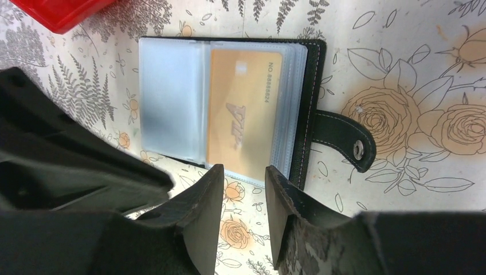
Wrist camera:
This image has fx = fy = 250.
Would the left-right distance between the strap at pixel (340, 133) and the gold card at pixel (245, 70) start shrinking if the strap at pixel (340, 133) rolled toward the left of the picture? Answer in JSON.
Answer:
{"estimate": "yes"}
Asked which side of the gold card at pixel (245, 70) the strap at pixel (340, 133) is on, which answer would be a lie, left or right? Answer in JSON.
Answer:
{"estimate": "left"}
